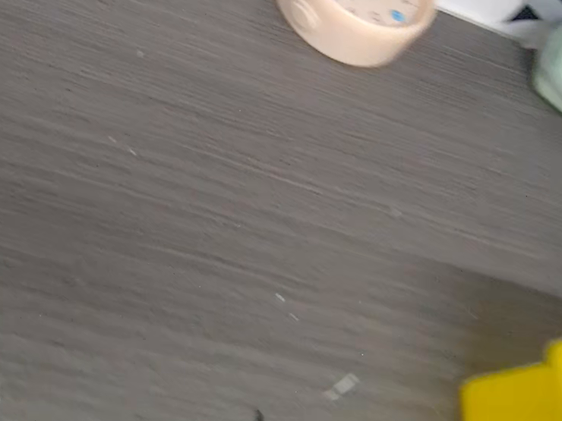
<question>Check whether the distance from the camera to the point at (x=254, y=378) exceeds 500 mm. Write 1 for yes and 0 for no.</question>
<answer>0</answer>
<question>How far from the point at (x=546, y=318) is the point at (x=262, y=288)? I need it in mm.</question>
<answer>217 mm.</answer>
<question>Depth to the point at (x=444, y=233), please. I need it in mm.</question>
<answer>402 mm.</answer>
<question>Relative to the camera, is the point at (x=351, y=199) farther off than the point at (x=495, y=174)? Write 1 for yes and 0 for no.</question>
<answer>0</answer>
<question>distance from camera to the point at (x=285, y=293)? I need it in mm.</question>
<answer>319 mm.</answer>
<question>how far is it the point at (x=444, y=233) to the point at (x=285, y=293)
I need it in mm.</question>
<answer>141 mm.</answer>
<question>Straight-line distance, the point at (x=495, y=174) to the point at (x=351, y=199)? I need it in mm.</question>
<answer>147 mm.</answer>
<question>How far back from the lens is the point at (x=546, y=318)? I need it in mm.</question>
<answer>412 mm.</answer>
